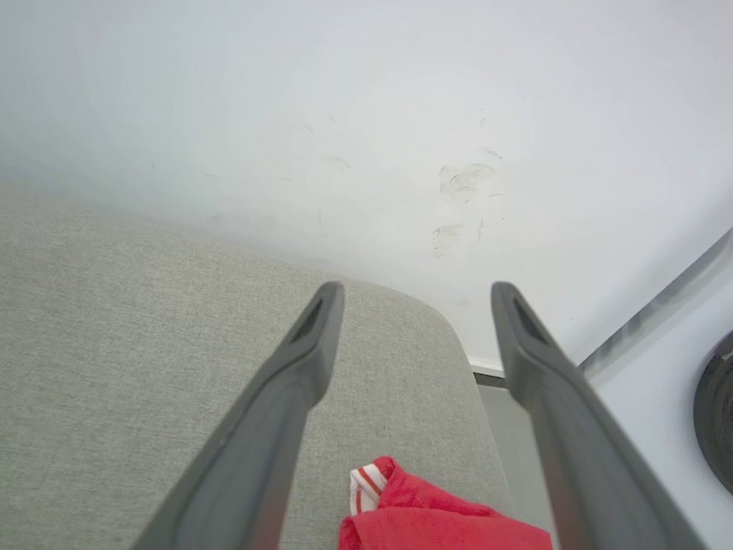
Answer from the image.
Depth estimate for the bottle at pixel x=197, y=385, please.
The camera can't see the bottle from here.
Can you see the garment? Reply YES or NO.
YES
